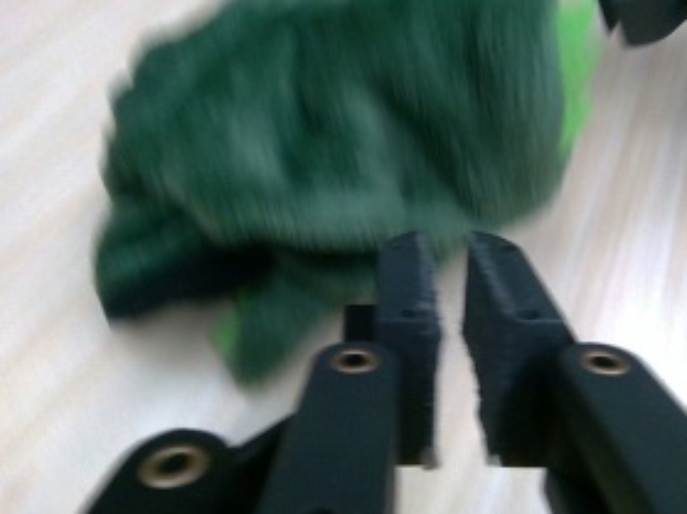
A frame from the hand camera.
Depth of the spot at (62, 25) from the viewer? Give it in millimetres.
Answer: 277 millimetres
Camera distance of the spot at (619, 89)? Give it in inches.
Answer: 9.6 inches
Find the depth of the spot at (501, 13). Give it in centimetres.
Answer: 15.2 centimetres
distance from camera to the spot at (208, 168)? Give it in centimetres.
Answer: 15.2 centimetres
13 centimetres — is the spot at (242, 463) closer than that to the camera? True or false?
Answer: true
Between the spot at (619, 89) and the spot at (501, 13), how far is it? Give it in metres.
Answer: 0.127 metres
